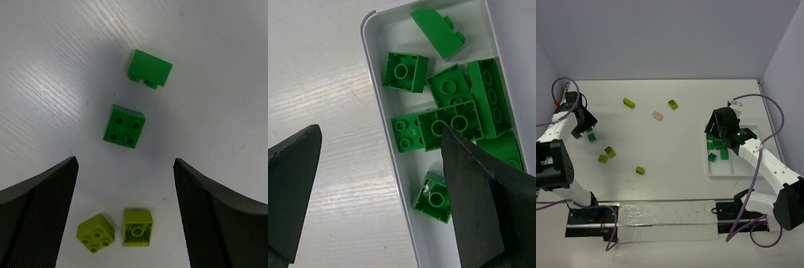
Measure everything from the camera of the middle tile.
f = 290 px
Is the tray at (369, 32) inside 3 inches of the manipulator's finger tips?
No
